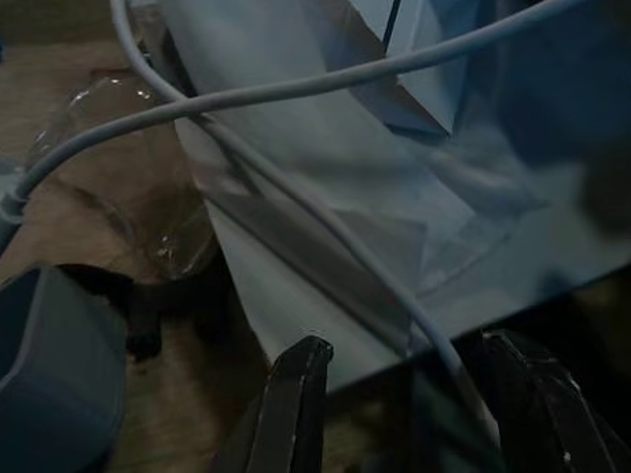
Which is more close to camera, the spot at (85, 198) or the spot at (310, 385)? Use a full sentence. Between the spot at (85, 198) and the spot at (310, 385), the one more in the foreground is the spot at (310, 385).
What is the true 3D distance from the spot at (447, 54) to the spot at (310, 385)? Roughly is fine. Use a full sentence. From the spot at (447, 54) to the spot at (310, 385) it is 7 cm.
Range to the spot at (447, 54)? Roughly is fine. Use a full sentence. Relative to the camera, the spot at (447, 54) sits at a depth of 11 cm.
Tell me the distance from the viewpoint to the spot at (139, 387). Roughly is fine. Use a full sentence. The camera sees the spot at (139, 387) at a depth of 17 cm.
